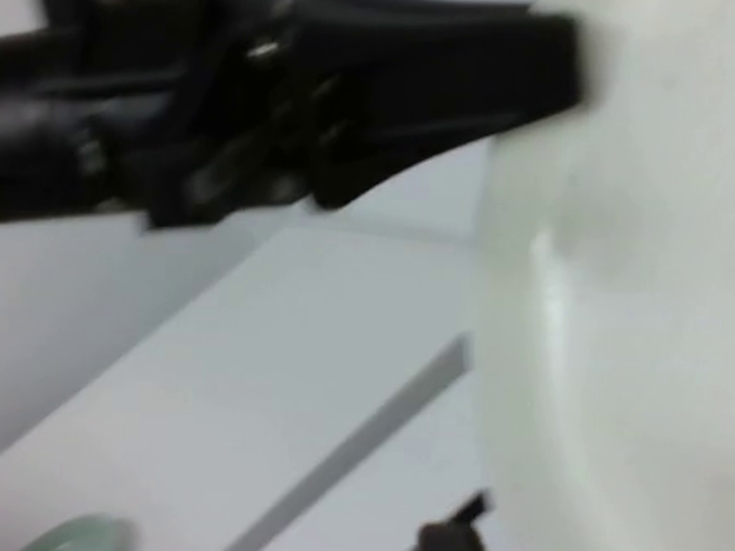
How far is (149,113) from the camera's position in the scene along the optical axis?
25.8cm

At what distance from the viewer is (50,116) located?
0.27 m

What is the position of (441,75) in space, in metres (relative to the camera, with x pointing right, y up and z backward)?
(0.018, 0.050, -0.255)

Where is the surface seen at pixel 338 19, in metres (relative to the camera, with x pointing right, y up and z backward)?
(-0.007, 0.063, -0.253)

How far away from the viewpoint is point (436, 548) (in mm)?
107

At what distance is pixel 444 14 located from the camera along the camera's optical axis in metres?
0.25

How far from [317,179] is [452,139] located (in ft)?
0.13

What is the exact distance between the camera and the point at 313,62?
0.26 metres

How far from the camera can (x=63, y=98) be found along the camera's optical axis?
0.27 m

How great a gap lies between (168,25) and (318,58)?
39mm

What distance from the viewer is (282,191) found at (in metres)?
0.28

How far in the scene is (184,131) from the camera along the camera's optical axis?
25.4 cm

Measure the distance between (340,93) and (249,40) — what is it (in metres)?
0.03

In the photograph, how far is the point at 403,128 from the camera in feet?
0.86

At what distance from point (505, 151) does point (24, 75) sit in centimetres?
13.1

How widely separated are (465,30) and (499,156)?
37mm

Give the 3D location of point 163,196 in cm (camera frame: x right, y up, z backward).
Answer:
(-5.2, 2.0, -25.8)
